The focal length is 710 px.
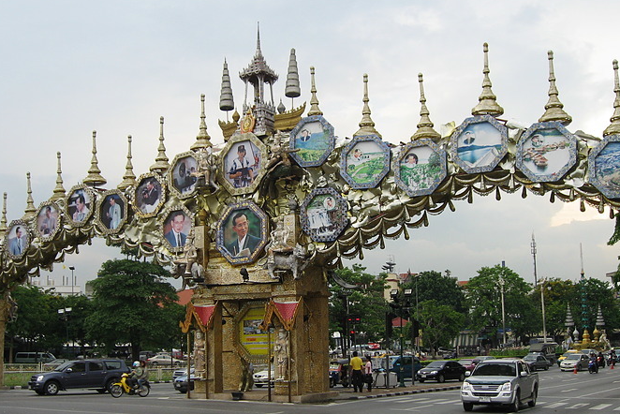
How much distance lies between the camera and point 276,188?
27722 millimetres

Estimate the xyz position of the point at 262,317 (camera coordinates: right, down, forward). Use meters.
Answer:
(-1.85, 4.31, 27.92)

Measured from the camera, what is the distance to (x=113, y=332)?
174 ft

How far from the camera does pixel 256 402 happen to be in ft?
84.5

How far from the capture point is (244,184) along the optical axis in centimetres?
2760

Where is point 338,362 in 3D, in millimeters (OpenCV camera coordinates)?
(1587, 8622, 39588)

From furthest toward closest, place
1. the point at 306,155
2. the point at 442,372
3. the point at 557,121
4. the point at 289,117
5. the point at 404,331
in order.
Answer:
the point at 404,331 > the point at 442,372 > the point at 289,117 > the point at 306,155 > the point at 557,121

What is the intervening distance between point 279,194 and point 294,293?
4.16m

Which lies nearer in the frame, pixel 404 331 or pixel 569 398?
pixel 569 398

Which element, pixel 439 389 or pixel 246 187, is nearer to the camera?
pixel 246 187

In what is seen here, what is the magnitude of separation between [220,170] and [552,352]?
46195 millimetres

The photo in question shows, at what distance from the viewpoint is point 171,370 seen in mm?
57438

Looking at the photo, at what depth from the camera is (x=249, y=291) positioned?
2736 centimetres

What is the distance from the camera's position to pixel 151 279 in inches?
2170

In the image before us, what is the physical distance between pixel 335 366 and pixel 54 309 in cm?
4489

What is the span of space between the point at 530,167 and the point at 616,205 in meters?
2.72

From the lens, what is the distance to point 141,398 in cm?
2770

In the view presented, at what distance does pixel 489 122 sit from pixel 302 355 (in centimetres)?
1060

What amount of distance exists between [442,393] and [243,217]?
1160 cm

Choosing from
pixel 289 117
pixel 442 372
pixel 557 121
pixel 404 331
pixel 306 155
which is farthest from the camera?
pixel 404 331

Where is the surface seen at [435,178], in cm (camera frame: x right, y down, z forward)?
(414, -94, 2354)

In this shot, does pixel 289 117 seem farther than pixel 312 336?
Yes

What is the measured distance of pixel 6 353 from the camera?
7346 centimetres
